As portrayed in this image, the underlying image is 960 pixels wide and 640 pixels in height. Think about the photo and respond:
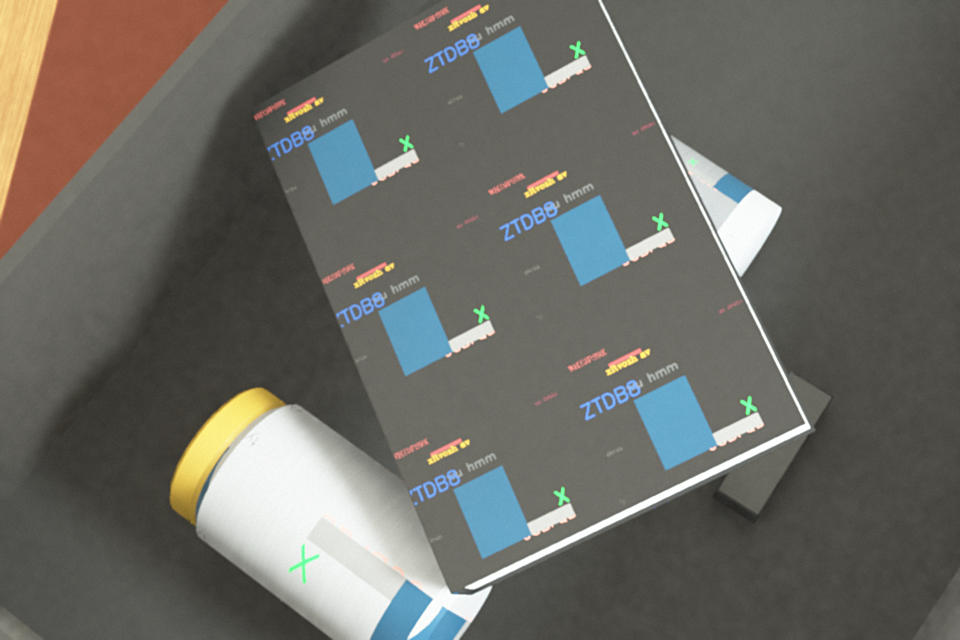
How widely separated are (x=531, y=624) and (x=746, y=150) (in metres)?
0.268

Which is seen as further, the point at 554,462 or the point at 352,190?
the point at 352,190

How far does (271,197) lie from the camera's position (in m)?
0.882

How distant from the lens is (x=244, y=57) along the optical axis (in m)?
0.760

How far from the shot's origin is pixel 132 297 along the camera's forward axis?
32.07 inches

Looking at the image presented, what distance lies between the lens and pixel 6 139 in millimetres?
1892

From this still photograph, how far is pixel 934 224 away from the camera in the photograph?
2.867 ft

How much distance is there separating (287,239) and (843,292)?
11.06 inches

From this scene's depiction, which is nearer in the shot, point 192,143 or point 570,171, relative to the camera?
point 570,171

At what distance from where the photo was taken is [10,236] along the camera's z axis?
0.879m

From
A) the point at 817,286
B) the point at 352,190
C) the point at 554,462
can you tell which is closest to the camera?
the point at 554,462

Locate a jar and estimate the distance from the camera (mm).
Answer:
[316,523], 729 mm

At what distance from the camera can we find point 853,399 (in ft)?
2.772

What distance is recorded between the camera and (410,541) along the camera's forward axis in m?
0.725

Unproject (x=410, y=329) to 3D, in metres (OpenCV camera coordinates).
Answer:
(-0.029, 0.004, 0.717)

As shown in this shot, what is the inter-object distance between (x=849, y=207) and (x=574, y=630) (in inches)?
10.14

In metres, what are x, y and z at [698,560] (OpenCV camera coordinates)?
(0.104, 0.114, 0.820)

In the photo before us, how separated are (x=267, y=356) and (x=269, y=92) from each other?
13.3cm
